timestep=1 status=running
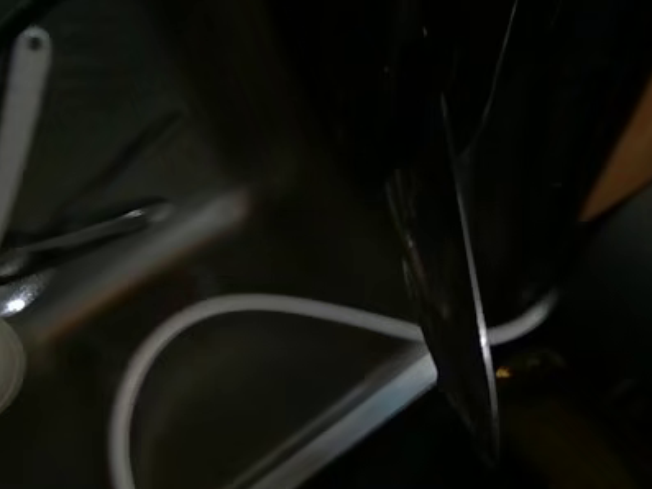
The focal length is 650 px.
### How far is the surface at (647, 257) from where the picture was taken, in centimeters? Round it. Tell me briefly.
The surface at (647, 257) sits about 37 cm away.

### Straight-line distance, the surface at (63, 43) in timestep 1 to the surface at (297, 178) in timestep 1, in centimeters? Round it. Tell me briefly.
About 17 cm, straight-line.

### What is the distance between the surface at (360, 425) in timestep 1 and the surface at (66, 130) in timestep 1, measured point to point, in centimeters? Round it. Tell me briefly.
It's about 27 cm.

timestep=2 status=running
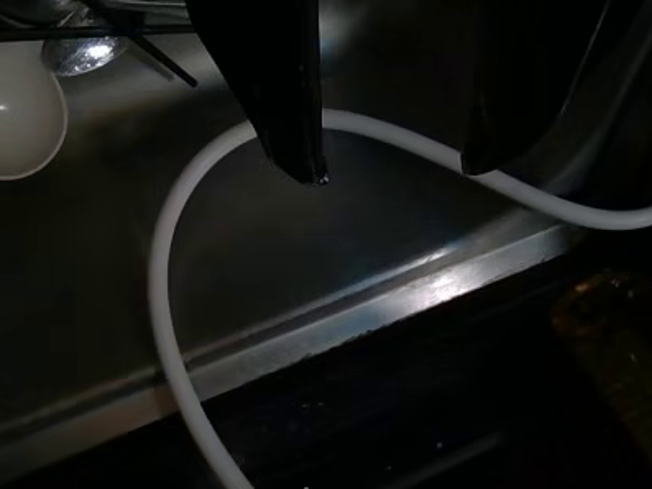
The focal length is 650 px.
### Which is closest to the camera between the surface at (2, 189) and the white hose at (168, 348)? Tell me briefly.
The white hose at (168, 348) is closer.

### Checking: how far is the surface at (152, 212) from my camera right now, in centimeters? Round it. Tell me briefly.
Roughly 39 cm from the viewpoint.

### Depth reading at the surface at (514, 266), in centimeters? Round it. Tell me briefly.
I'd estimate 38 cm.

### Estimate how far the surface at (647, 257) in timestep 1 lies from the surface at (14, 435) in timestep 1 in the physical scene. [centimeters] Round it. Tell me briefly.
About 43 cm, straight-line.

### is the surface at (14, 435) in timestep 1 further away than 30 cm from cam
Yep

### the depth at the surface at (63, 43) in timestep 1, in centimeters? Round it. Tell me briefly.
About 37 cm from the camera.

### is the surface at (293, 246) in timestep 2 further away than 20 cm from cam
Yep

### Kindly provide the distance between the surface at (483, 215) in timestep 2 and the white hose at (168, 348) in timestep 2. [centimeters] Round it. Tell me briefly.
I'd say 19 cm.

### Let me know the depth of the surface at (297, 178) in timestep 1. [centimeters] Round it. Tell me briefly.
Depth: 47 cm.

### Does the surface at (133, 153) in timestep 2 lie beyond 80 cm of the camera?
Nope

